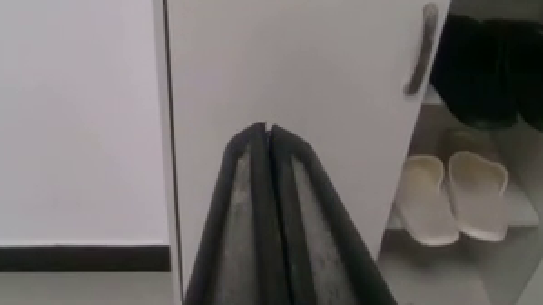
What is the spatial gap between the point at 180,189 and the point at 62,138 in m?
0.368

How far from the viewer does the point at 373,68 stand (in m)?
0.527

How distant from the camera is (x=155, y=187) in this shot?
3.130 ft

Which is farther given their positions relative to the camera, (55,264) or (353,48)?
(55,264)

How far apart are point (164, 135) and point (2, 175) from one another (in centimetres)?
50.0

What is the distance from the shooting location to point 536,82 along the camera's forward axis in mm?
655

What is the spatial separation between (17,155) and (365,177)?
554mm

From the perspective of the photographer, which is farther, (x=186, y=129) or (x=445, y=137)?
(x=445, y=137)

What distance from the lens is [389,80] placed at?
1.767 feet

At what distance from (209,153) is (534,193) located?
47.2 centimetres

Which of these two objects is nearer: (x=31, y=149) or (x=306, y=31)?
(x=306, y=31)

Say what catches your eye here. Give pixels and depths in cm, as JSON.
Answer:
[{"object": "closed door", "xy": [295, 91], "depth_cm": 53.0}]

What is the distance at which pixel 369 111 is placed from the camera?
0.559m

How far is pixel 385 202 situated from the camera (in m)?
0.642

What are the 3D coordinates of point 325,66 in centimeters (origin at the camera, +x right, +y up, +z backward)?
(4.4, 7.3, -51.8)

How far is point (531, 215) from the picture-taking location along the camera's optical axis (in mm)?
805

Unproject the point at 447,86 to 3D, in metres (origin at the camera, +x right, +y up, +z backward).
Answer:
(0.181, 0.069, -0.643)

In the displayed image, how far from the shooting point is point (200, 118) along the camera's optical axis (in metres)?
0.534
